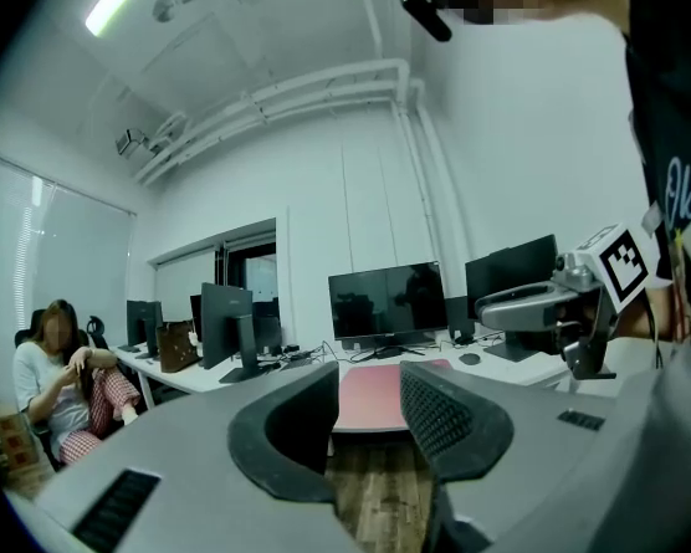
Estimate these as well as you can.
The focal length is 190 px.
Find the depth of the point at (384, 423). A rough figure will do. 0.4 meters
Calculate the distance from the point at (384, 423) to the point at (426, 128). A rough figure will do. 1.9 meters
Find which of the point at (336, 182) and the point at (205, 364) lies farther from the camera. the point at (336, 182)
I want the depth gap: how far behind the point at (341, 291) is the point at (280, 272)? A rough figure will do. 0.3 meters
